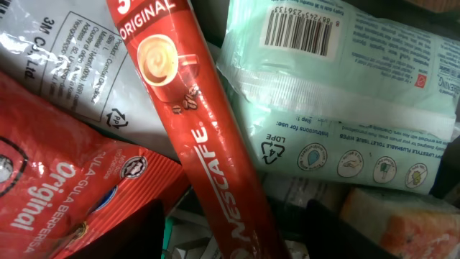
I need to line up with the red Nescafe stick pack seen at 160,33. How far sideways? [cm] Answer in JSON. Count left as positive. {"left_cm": 2.1}
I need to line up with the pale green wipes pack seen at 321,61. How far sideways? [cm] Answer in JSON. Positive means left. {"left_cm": -3.4}
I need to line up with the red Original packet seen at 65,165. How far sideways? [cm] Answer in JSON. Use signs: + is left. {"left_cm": 4.9}
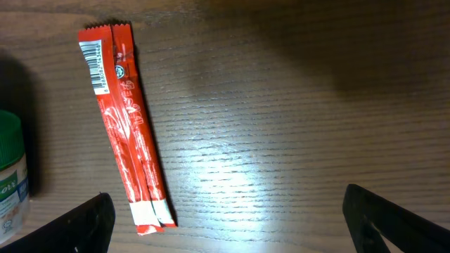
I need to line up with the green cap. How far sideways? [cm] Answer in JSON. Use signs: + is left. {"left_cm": 14.1}
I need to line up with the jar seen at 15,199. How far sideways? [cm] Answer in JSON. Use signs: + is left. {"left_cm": 14.6}
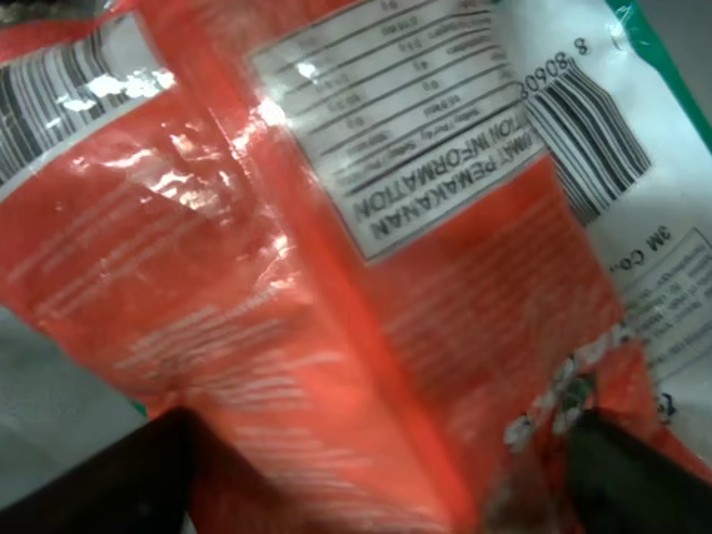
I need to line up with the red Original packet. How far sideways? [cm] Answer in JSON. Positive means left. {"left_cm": 1.9}
